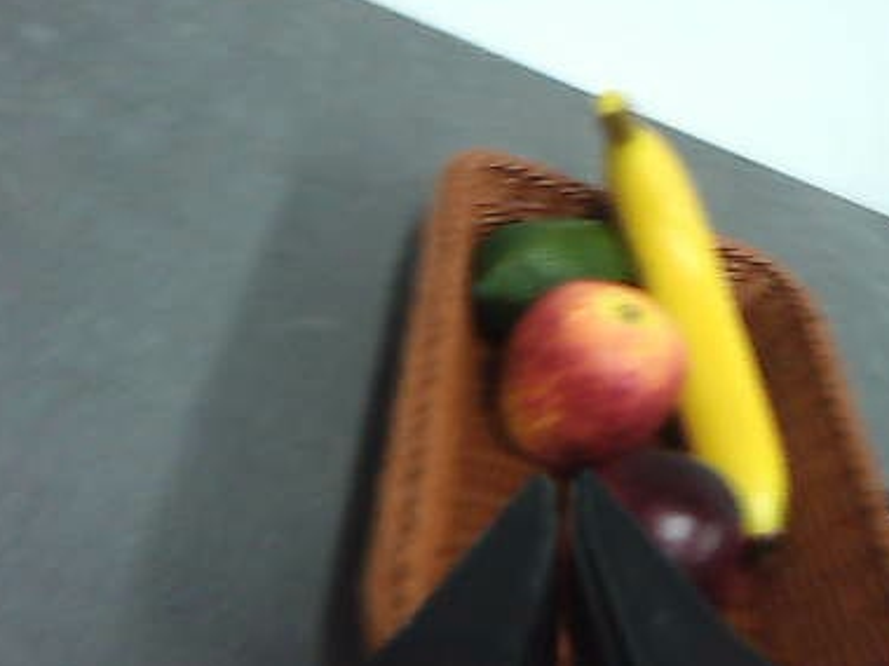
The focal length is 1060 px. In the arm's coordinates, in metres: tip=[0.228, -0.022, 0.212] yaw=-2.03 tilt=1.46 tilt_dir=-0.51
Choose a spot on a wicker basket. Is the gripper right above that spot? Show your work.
Wicker basket: pixel (411, 463)
Spot straight below the gripper: below the picture
Gap right in the picture ≈ 0.005 m
Gap up in the picture ≈ 0.152 m
Picture right, in the arm's axes = (cos(yaw), sin(yaw)) = (cos(-2.03), sin(-2.03)) = (-0.443, -0.896)
Picture up, in the arm's axes = (-sin(yaw), cos(yaw)) = (0.896, -0.443)
Move = gap right × picture right + gap up × picture up = 0.005 × (-0.443, -0.896) + 0.152 × (0.896, -0.443) = (0.134, -0.072) m
Goal = tip + move = (0.228, -0.022) + (0.134, -0.072) = (0.362, -0.094) m
Distance to move = √(0.134² + (-0.072)²) = 0.152 m
Lined up (within 0.02 m)? 0.152 ≥ 0.02, so no
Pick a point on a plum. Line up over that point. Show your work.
Plum: pixel (686, 512)
Spot straight below the gripper: below the picture
Gap right in the picture ≈ 0.094 m
Gap up in the picture ≈ 0.167 m
Picture right, in the arm's axes = (cos(yaw), sin(yaw)) = (cos(-2.03), sin(-2.03)) = (-0.443, -0.896)
Picture up, in the arm's axes = (-sin(yaw), cos(yaw)) = (0.896, -0.443)
Move = gap right × picture right + gap up × picture up = 0.094 × (-0.443, -0.896) + 0.167 × (0.896, -0.443) = (0.108, -0.158) m
Goal = tip + move = (0.228, -0.022) + (0.108, -0.158) = (0.336, -0.180) m
Distance to move = √(0.108² + (-0.158)²) = 0.191 m
Lined up before the move (within 0.02 m)? 0.191 ≥ 0.02, so no
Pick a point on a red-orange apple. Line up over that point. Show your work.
Red-orange apple: pixel (592, 367)
Spot straight below the gripper: below the picture
Gap right in the picture ≈ 0.061 m
Gap up in the picture ≈ 0.226 m
Picture right, in the arm's axes = (cos(yaw), sin(yaw)) = (cos(-2.03), sin(-2.03)) = (-0.443, -0.896)
Picture up, in the arm's axes = (-sin(yaw), cos(yaw)) = (0.896, -0.443)
Move = gap right × picture right + gap up × picture up = 0.061 × (-0.443, -0.896) + 0.226 × (0.896, -0.443) = (0.175, -0.155) m
Goal = tip + move = (0.228, -0.022) + (0.175, -0.155) = (0.403, -0.177) m
Distance to move = √(0.175² + (-0.155)²) = 0.234 m
Lined up before the move (within 0.02 m)? 0.234 ≥ 0.02, so no
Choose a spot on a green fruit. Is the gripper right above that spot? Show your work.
Green fruit: pixel (547, 261)
Spot straight below the gripper: below the picture
Gap right in the picture ≈ 0.044 m
Gap up in the picture ≈ 0.295 m
Picture right, in the arm's axes = (cos(yaw), sin(yaw)) = (cos(-2.03), sin(-2.03)) = (-0.443, -0.896)
Picture up, in the arm's axes = (-sin(yaw), cos(yaw)) = (0.896, -0.443)
Move = gap right × picture right + gap up × picture up = 0.044 × (-0.443, -0.896) + 0.295 × (0.896, -0.443) = (0.245, -0.170) m
Goal = tip + move = (0.228, -0.022) + (0.245, -0.170) = (0.473, -0.192) m
Distance to move = √(0.245² + (-0.170)²) = 0.298 m
Lined up (within 0.02 m)? 0.298 ≥ 0.02, so no
